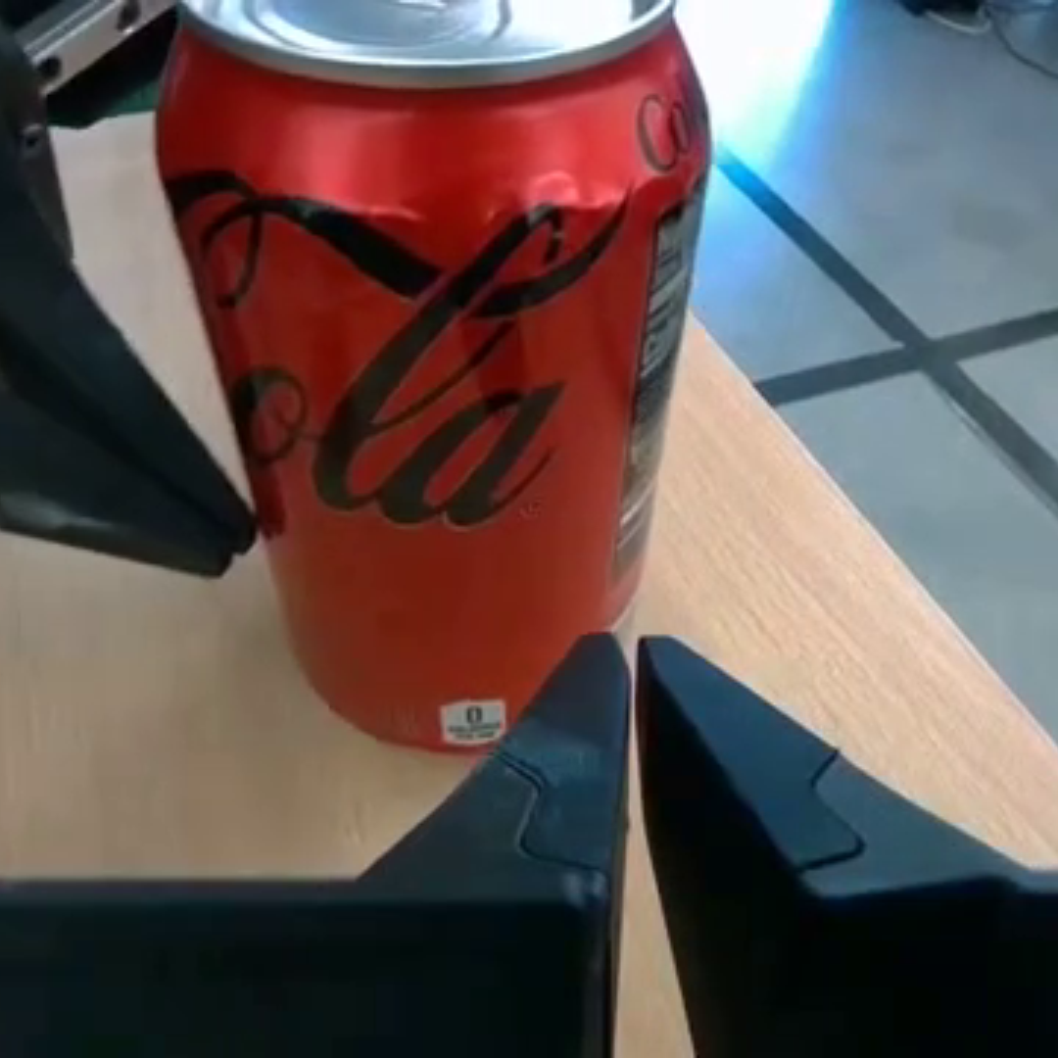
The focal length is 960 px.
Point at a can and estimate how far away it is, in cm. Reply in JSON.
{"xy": [433, 351], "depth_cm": 11.1}
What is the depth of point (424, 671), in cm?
15.3
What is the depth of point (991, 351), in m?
1.824
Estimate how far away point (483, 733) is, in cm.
16.6
